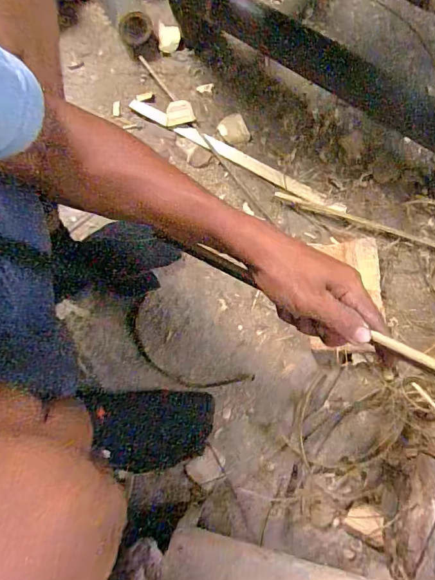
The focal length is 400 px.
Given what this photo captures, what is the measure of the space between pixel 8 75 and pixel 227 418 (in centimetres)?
47.9

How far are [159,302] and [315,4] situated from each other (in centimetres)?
65.2

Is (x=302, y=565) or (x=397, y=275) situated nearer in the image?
(x=302, y=565)

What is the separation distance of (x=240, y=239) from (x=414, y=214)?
39.8cm

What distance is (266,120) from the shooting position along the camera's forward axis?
0.671 meters

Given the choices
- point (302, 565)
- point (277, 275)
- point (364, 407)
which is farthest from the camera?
point (364, 407)

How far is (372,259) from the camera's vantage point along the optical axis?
566 mm

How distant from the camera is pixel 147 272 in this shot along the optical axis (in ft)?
2.157

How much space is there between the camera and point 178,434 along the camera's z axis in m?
0.604

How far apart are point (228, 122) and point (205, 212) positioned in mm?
397

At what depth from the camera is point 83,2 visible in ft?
2.465

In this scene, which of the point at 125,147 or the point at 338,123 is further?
the point at 338,123

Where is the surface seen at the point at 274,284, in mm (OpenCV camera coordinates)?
(52, -7, 332)

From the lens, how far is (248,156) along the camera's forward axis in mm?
659

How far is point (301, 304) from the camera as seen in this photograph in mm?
325

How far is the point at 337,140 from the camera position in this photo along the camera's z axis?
2.149 ft

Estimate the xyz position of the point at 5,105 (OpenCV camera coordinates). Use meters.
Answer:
(-0.144, -0.133, 0.300)

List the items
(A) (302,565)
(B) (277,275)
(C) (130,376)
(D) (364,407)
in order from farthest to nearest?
1. (C) (130,376)
2. (D) (364,407)
3. (A) (302,565)
4. (B) (277,275)

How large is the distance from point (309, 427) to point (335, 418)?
0.041 metres

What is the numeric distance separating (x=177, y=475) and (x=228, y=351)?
0.571 ft

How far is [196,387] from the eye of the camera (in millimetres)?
610

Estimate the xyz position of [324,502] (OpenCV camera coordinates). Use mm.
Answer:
(153, 284, 554)

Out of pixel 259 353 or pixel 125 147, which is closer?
pixel 125 147
